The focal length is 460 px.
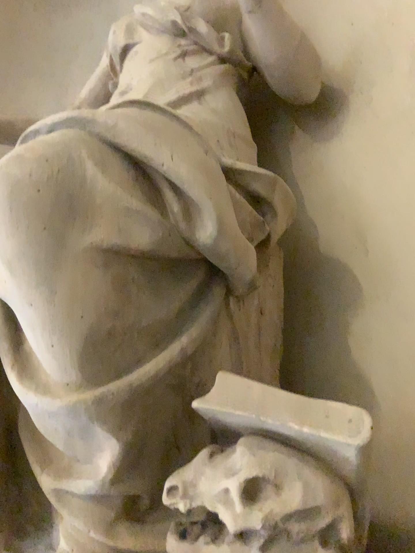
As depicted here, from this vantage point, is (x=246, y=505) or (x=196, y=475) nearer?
(x=246, y=505)

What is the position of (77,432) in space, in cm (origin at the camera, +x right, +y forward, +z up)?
(-30, 107, -37)

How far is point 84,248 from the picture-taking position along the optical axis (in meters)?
1.02

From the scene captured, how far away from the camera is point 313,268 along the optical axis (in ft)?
6.27

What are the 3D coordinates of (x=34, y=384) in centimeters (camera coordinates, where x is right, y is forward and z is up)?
(-41, 109, -26)

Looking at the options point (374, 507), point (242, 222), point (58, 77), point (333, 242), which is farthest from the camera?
point (58, 77)

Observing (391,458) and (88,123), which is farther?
(391,458)

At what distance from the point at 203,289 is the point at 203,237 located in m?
0.23

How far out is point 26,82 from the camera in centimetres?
304

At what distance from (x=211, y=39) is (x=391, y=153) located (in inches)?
33.6

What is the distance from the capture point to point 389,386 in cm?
151

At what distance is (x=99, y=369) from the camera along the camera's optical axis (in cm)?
105

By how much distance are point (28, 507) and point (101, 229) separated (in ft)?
2.63

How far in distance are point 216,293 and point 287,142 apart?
3.84 ft

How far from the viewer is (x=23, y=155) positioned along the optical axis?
3.29 feet

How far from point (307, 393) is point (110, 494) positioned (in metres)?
0.93

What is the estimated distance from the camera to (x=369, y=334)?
63.7 inches

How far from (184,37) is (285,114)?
2.08ft

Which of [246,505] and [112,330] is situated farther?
[112,330]

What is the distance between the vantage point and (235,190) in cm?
139

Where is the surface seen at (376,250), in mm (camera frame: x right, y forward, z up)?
(607, 1665, 88)

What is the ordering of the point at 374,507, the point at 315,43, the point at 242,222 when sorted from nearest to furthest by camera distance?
the point at 242,222 → the point at 374,507 → the point at 315,43

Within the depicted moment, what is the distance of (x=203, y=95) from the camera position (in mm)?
1729
